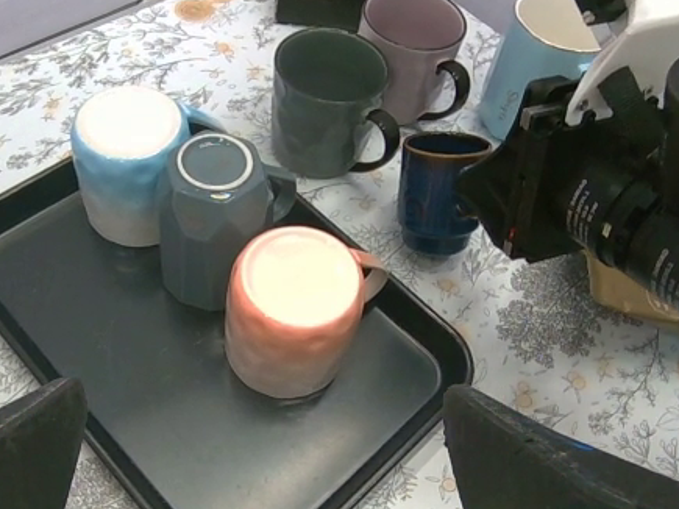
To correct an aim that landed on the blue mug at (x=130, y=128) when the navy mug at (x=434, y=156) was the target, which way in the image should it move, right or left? right
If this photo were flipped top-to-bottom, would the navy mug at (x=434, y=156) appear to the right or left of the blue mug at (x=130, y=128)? right
